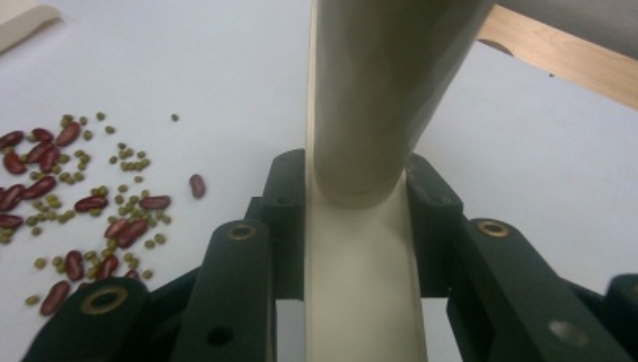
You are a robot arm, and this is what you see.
[request] How far is the brush at 359,252 from the spot at 218,150?
[a] 0.081 metres [b] 0.043 metres [c] 0.284 metres [d] 0.152 metres
[reply] [d]
[request] The spot at 485,142 is how far from the camera?
[a] 1.260 metres [b] 0.404 metres [c] 0.229 metres [d] 0.713 metres
[reply] [c]
[request] Say which is more distant from the camera: the spot at 218,150 or the brush at 359,252.
[a] the brush at 359,252 [b] the spot at 218,150
[reply] [b]
[request] Estimate the real-world distance between the spot at 452,233 and the spot at 229,44.
[a] 0.237 metres [b] 0.416 metres
[reply] [a]
[request] How much is the distance from the spot at 586,46 to the spot at 396,107?
[a] 0.128 metres [b] 0.373 metres [c] 0.075 metres [d] 0.218 metres
[reply] [b]
